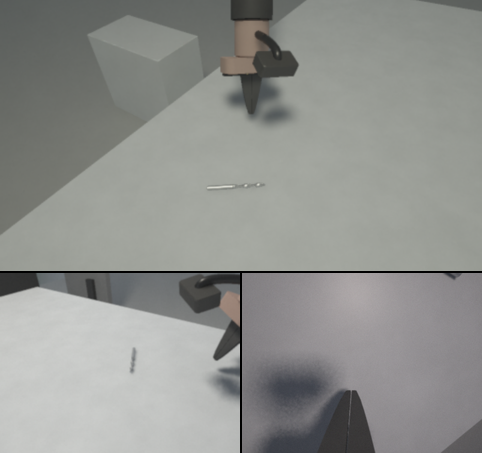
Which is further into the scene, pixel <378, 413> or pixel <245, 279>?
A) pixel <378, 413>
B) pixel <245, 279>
A
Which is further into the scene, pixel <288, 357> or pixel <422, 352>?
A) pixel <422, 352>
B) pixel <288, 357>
A
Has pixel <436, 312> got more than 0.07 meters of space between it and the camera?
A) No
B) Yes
B
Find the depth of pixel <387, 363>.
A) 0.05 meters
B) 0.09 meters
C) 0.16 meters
C
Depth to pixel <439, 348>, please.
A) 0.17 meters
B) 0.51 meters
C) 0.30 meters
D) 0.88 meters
A
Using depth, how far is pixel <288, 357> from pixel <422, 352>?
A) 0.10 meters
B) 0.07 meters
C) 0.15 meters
C
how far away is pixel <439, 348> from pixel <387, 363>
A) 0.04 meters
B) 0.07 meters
B
